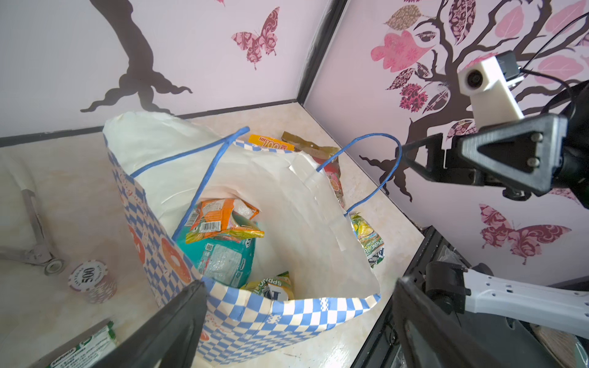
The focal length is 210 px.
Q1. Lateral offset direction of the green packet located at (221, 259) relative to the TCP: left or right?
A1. My answer: left.

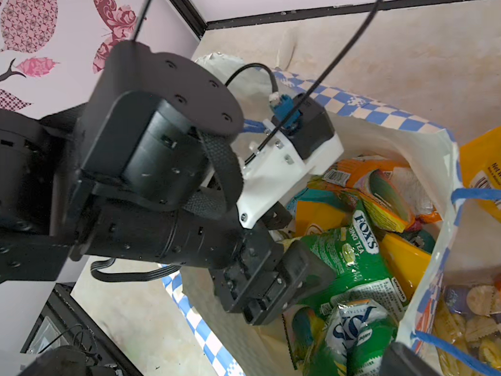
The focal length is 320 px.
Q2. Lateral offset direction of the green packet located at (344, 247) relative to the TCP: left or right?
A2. My answer: right.

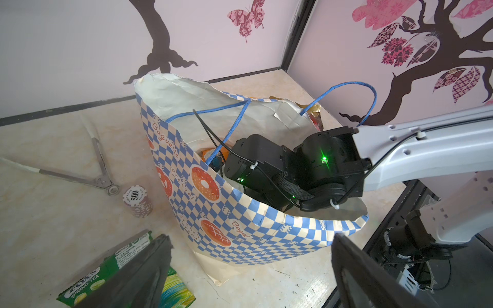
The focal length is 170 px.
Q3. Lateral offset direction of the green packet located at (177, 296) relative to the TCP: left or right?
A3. My answer: left.

